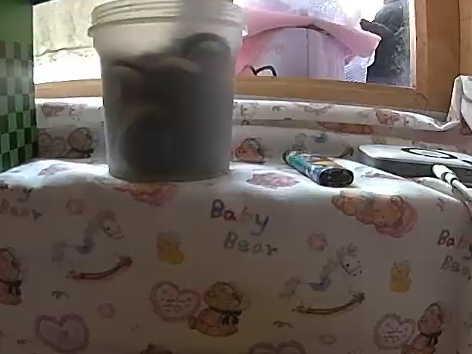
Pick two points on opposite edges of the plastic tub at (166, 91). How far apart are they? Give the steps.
Physical span ≈ 7.5 cm
Edge pixels: (103, 89), (232, 89)
Apparent span = 232 − 103 = 129 px
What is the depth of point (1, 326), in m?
0.271
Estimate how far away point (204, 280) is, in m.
0.243
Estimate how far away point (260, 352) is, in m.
0.256
